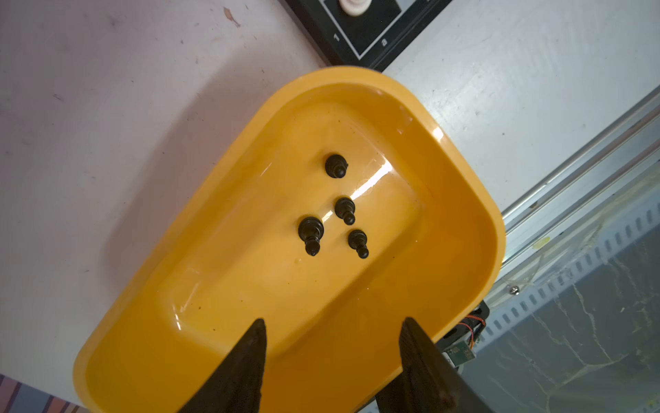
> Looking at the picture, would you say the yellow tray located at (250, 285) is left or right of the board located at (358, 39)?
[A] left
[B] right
A
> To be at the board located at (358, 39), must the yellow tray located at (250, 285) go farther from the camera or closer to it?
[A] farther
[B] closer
B
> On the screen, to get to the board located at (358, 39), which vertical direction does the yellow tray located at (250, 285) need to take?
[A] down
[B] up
B
